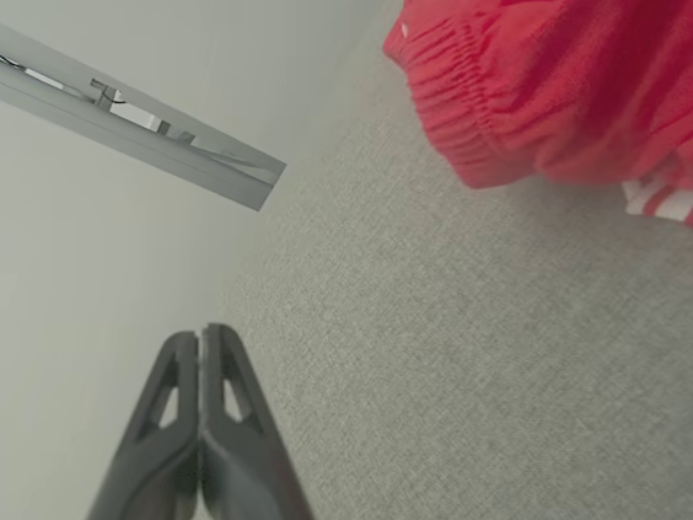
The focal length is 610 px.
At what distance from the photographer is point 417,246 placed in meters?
0.246

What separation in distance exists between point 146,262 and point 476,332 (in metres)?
0.579

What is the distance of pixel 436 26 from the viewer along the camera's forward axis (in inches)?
6.37

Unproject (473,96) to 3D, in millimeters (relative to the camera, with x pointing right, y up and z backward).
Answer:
(30, 40, -158)

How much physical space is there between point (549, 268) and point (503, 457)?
0.188ft

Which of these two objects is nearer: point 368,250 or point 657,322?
point 657,322

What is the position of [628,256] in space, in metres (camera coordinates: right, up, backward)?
(0.075, 0.001, -0.188)

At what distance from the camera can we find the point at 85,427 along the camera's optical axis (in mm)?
824

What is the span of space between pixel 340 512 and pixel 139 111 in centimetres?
50.4

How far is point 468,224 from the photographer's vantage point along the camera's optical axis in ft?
0.751

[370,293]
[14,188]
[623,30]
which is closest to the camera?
[623,30]

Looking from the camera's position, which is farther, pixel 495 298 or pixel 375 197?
pixel 375 197

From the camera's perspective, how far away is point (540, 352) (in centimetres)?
19.1

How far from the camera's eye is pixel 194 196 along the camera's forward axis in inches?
27.32

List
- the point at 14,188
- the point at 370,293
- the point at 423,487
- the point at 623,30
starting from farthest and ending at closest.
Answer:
the point at 14,188, the point at 370,293, the point at 423,487, the point at 623,30

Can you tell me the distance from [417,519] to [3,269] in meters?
0.615

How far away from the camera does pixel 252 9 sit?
1.946ft

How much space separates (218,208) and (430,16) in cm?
57.1

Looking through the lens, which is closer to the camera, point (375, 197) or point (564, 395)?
point (564, 395)

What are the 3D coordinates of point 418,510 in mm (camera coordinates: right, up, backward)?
(21, -78, -202)

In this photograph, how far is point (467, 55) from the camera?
156mm

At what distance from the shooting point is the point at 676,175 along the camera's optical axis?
0.550ft

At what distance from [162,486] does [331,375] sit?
0.195m
